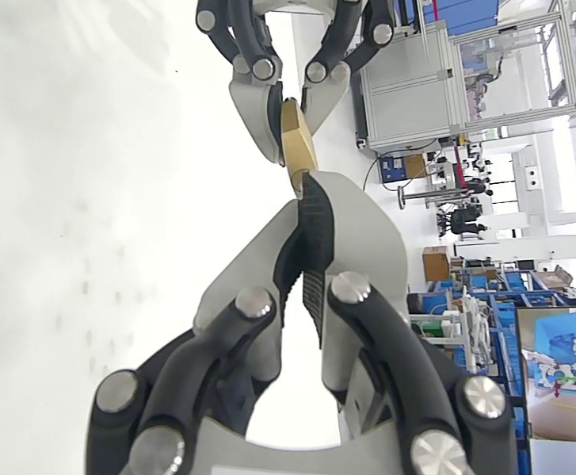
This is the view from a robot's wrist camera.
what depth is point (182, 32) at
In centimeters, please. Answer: 31.6 centimeters
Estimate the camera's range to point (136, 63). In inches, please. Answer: 10.6 inches
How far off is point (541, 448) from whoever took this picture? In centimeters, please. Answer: 200.0 centimeters
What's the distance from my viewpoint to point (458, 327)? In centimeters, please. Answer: 344.0 centimeters
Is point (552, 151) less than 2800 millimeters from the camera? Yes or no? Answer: No
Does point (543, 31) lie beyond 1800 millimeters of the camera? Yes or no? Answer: Yes
